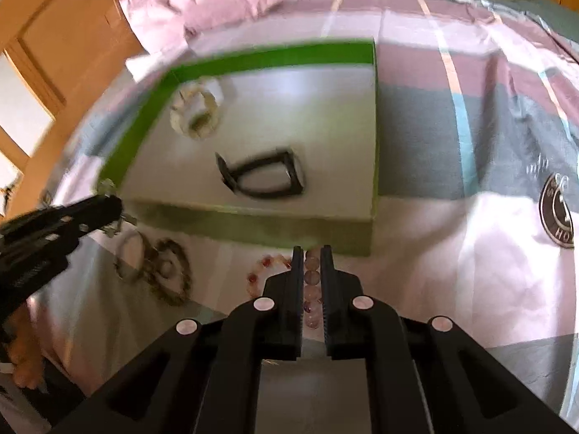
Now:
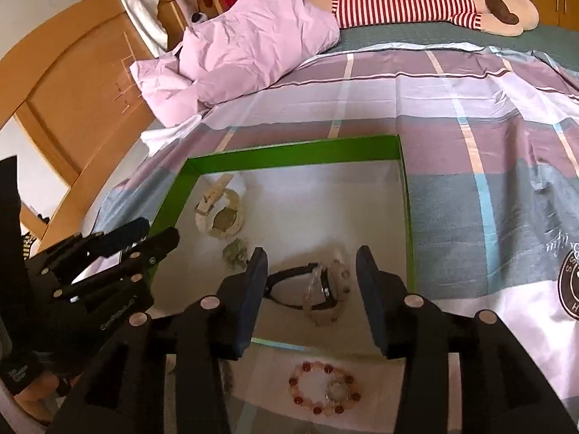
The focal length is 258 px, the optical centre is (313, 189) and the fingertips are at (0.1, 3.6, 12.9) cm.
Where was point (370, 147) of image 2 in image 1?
[346, 52]
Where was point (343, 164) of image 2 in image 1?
[319, 69]
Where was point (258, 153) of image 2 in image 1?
[238, 57]
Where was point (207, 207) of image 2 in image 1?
[182, 105]
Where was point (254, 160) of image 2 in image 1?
[233, 65]
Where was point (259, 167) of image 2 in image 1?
[238, 71]
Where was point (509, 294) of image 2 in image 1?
[486, 201]
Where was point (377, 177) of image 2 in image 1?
[351, 80]
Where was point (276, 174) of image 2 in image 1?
[253, 79]
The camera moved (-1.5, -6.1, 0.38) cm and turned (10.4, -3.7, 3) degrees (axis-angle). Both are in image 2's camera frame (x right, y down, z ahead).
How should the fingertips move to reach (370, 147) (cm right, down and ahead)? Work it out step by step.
In image 1: (346, 52)
Lens distortion: too large to triangulate
Depth by eye ≈ 26.4 cm
Right of the camera ≈ 6.0 cm
Down from the camera ≈ -4.4 cm
From the fingertips = (right, down, depth) - fingertips = (6.0, -4.4, 26.4) - (0.1, 3.6, 12.9) = (5.9, -8.0, 13.5) cm
Is that point where the fingertips would close? no
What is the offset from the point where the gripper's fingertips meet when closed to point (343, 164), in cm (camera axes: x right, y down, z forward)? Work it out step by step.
In image 1: (319, 69)
Lens distortion: too large to triangulate
Depth by eye ≈ 28.9 cm
Right of the camera = (x - centre x) * depth / focal length = (343 - 313) * 28.9 / 258 = 3.4 cm
Down from the camera = (y - centre y) * depth / focal length = (164 - 189) * 28.9 / 258 = -2.8 cm
From the fingertips = (right, down, depth) - fingertips = (3.4, -2.8, 28.9) - (0.1, 3.6, 12.9) = (3.3, -6.4, 16.0) cm
Is that point where the fingertips would close? no
